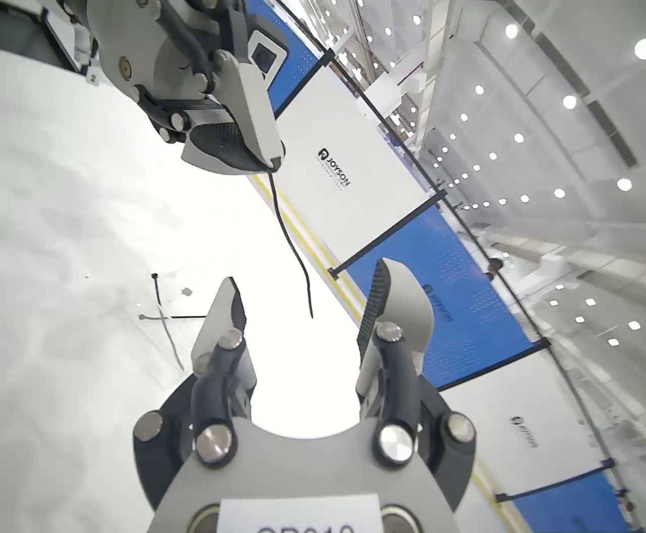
Prompt: For this image, is pixel (83, 227) less than 0.1 m away from the camera? Format: JSON
Response: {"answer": false}

Prompt: How far back from the lens is pixel (542, 28), in m? Format: JSON
Response: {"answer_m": 2.20}

Prompt: What's the distance from my viewpoint to pixel (521, 385), in m? Format: JSON
Response: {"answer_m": 2.06}

Prompt: Assess if pixel (87, 303) is at a larger distance from the camera than pixel (577, 297). Format: JSON
Response: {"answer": false}

Prompt: distance camera pixel (333, 347)
Use m. Format: JSON
Response: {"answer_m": 0.47}

